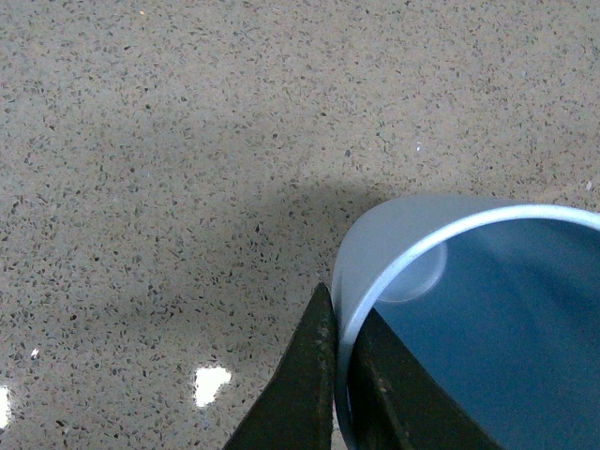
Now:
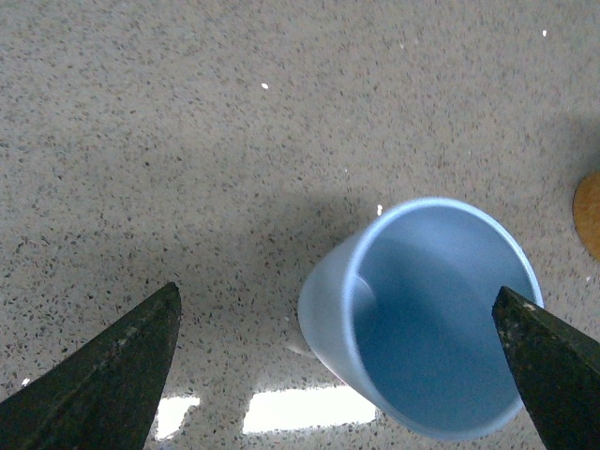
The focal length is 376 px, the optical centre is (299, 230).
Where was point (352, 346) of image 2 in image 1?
moved
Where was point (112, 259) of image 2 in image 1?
[116, 216]
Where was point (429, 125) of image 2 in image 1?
[474, 43]
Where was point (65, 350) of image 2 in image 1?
[73, 317]
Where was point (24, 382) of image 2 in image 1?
[34, 353]
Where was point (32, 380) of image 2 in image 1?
[41, 350]
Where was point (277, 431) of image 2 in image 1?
hidden
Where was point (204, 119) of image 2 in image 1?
[209, 52]
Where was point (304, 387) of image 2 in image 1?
hidden
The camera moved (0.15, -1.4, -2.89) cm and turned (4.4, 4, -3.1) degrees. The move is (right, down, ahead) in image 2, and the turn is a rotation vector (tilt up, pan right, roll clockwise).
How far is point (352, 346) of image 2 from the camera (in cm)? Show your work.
Same point in image 1: it moved, so can't triangulate
Estimated depth ~ 10.7 cm
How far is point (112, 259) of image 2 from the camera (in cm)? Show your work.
Same point in image 1: (116, 216)
Lens distortion: small
Without the rotation = (116, 216) rotated by (-4.4, -4, 3.1) degrees = (83, 234)
Disparity in x = 83 - 112 = -29 px
Pixels from centre = 83 - 299 = -216 px
Depth = (focal length * move right - pixels from centre * move ahead) / disparity = (376 * 0.15 - (-216) * (-2.89)) / (-29) = (56.4 - 624.24) / (-29) = -567.84 / (-29) = 19.6 cm
